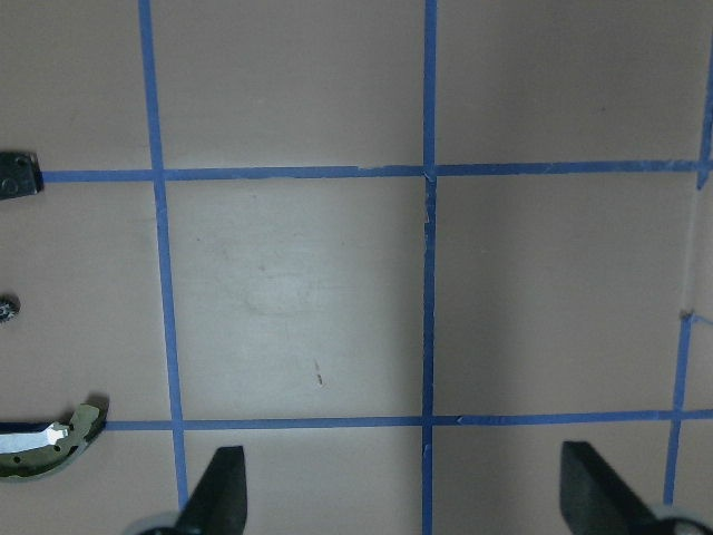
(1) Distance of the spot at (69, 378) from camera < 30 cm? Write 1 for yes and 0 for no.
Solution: 0
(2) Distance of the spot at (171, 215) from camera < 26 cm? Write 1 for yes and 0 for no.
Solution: 0
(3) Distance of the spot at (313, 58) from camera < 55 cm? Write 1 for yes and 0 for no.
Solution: 1
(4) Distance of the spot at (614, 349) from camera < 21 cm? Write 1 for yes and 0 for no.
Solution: 0
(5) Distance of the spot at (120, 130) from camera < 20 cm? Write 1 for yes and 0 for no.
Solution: 0
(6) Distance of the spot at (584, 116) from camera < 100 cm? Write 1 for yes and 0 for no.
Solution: 1
